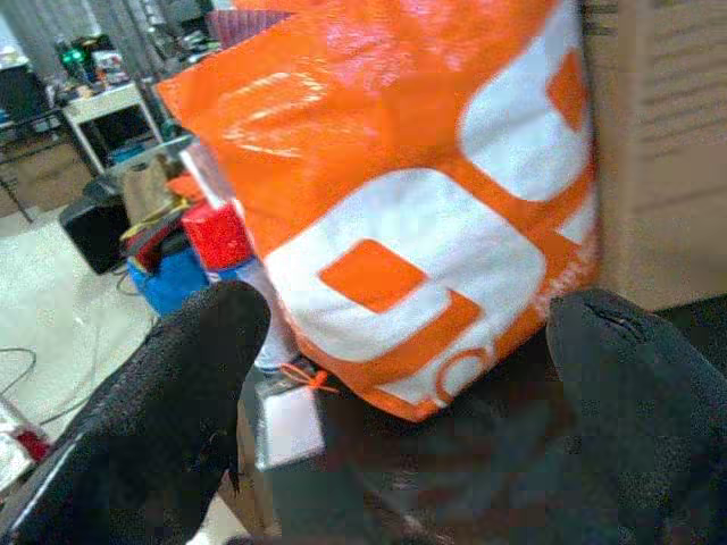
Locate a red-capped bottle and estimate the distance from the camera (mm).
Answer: (x=215, y=234), 377 mm
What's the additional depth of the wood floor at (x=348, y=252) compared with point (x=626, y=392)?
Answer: No wood floor in view, so I can't say.
